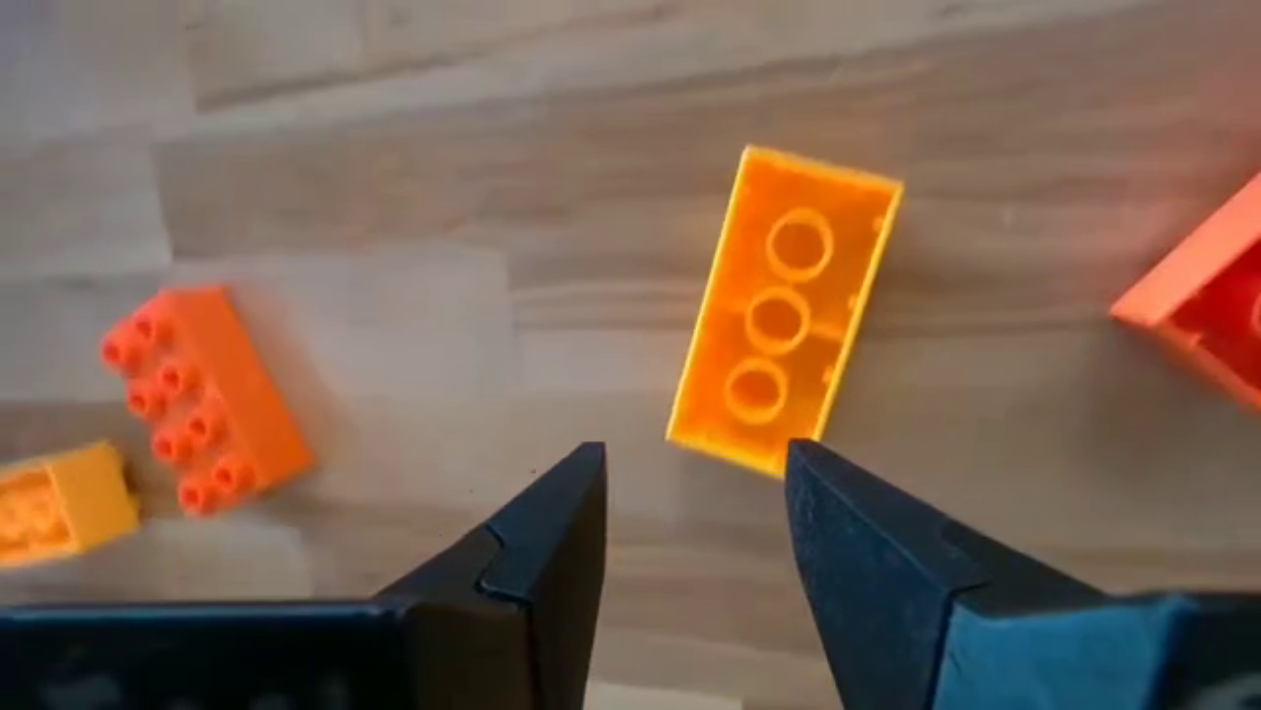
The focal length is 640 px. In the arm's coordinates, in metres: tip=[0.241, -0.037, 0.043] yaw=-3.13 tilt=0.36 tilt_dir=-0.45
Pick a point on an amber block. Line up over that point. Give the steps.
Amber block: at (783, 312)
Where the gripper would land: (739, 413)
Offset right in the image ≈ 0.008 m
Offset up in the image ≈ 0.023 m
Image right, in the arm's axes = (cos(yaw), sin(yaw)) = (cos(-3.13), sin(-3.13)) = (-1.000, -0.012)
Image up, in the arm's axes = (-sin(yaw), cos(yaw)) = (0.012, -1.000)
Move = offset right * image right + offset up * image up = 0.008 * (-1.000, -0.012) + 0.023 * (0.012, -1.000) = (-0.008, -0.023) m
New position = tip + move = (0.241, -0.037) + (-0.008, -0.023) = (0.233, -0.060) m
Distance to move = sqrt((-0.008)^2 + (-0.023)^2) = 0.024 m
Lined up before the move (within 0.02 m)? 0.024 >= 0.02, so no
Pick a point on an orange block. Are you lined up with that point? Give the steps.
Orange block: at (203, 395)
Where the gripper would land: (739, 413)
Offset right in the image ≈ -0.156 m
Offset up in the image ≈ -0.008 m (as if seen from straight overhead; perspective puts the point's pixel above the landing spot)
Image right, in the arm's axes = (cos(yaw), sin(yaw)) = (cos(-3.13), sin(-3.13)) = (-1.000, -0.012)
Image up, in the arm's axes = (-sin(yaw), cos(yaw)) = (0.012, -1.000)
Move = offset right * image right + offset up * image up = -0.156 * (-1.000, -0.012) + (-0.008) * (0.012, -1.000) = (0.156, 0.010) m
New position = tip + move = (0.241, -0.037) + (0.156, 0.010) = (0.397, -0.027) m
Distance to move = sqrt(0.156^2 + 0.010^2) = 0.156 m
Lined up (within 0.02 m)? 0.156 >= 0.02, so no
